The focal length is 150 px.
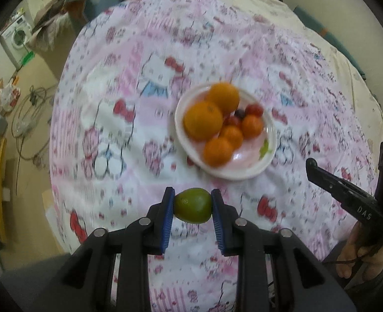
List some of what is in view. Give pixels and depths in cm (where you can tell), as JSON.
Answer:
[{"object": "green fruit", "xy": [192, 205], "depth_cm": 10.7}, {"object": "washing machine", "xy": [17, 39]}, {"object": "floor", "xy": [30, 119]}, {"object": "white plate", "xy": [243, 172], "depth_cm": 23.5}, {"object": "pink cartoon-print tablecloth", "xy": [116, 134], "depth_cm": 22.1}]

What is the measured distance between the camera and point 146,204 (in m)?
0.204

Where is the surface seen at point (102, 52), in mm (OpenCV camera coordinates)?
(-208, -240, 248)

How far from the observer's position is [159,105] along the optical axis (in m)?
0.254

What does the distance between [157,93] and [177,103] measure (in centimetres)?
4.0

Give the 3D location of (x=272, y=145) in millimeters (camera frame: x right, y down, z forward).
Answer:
(155, -19, 261)

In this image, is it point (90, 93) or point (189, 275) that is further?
point (90, 93)

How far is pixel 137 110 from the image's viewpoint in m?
0.239

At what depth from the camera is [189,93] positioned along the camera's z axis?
0.266 meters

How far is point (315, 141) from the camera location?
302 mm

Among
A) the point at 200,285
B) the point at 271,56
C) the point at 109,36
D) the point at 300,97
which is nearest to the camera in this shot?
the point at 200,285

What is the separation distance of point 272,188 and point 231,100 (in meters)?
0.177

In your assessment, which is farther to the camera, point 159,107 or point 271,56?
point 271,56

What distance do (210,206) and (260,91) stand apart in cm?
32.1

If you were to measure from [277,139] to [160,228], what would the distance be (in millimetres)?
295

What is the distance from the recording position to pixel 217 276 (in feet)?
0.601

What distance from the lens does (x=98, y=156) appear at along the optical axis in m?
0.200

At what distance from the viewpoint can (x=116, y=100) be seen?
0.751 feet
